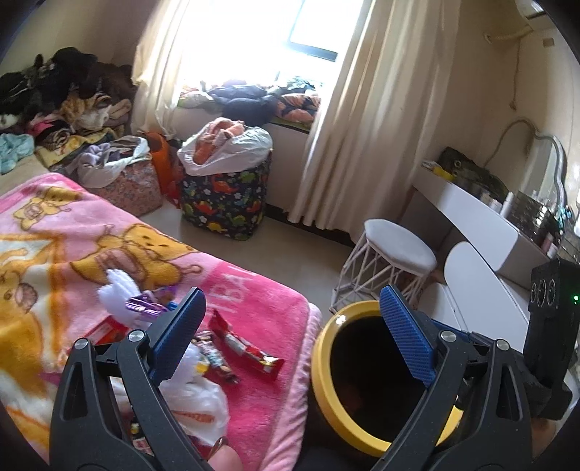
* **Euclidean distance the pink blanket at 254,301 to the red snack wrapper at 250,350:** 9.4 cm.
* **farther target (pixel 281,342, the red snack wrapper at 250,350):** Pixel 281,342.
* **depth of the dinosaur-print basket at 225,199:** 109.9 cm.
* **larger camera distance the white plastic bag at 198,406 or the floral box at 127,188:** The floral box.
* **est. distance the white plastic bag at 198,406 to the floral box at 127,188:** 127.6 cm.
* **lens-to-yellow-rimmed black bin at 328,377 distance:** 21.4 cm.
* **direct distance pixel 291,285–the dinosaur-print basket at 225,199:** 54.7 cm.
* **estimated depth of the pink blanket at 254,301:** 31.9 cm.
